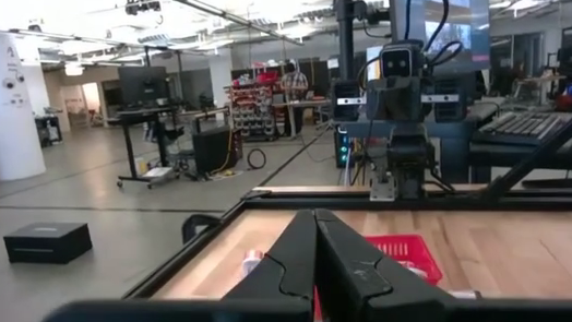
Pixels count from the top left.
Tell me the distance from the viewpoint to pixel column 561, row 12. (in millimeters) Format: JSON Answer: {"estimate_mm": 4618}
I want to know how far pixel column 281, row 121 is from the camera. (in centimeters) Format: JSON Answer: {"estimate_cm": 568.6}
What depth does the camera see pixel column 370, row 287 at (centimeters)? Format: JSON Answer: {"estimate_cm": 6.1}
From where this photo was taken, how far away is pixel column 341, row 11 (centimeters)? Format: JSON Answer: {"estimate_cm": 114.6}
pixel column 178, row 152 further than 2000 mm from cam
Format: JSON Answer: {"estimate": true}
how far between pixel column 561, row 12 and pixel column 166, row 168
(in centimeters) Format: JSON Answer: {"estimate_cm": 549.2}
